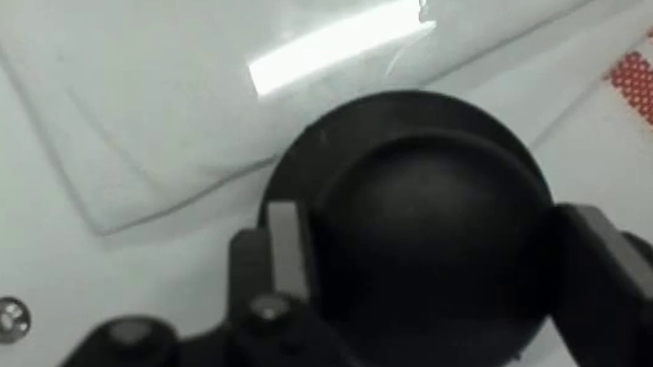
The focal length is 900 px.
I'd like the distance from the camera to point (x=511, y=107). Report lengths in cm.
It's 22.3 cm away.
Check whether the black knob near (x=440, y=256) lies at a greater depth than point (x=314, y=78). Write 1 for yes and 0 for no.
0
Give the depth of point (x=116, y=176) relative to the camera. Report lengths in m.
I'd estimate 0.211 m.
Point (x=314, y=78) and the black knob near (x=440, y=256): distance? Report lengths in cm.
It's about 7.0 cm.
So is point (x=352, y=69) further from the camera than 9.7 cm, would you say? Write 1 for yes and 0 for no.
1
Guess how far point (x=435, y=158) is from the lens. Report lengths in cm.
The depth is 16.2 cm.
